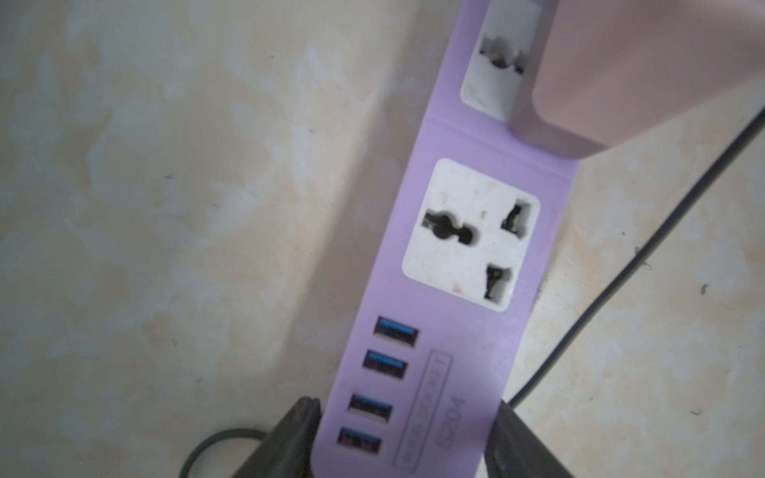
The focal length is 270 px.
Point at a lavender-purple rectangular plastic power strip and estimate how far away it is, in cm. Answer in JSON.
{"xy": [467, 343], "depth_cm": 7.4}
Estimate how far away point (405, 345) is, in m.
0.074
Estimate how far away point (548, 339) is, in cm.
10.5
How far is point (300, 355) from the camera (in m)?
0.096
